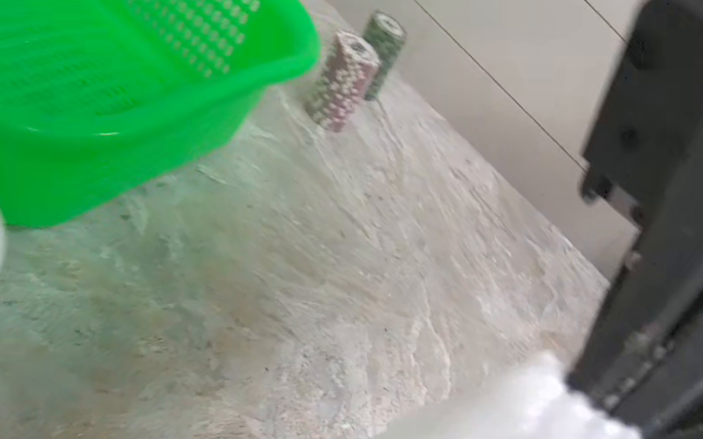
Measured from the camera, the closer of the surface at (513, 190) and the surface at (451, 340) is the surface at (451, 340).
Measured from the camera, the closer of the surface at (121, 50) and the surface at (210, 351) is the surface at (210, 351).
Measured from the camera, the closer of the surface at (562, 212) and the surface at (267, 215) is the surface at (267, 215).
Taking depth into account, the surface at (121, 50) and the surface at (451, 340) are 30.6 centimeters apart.
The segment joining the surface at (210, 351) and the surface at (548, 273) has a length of 36.9 centimeters.
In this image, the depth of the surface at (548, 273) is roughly 58.0 centimeters.
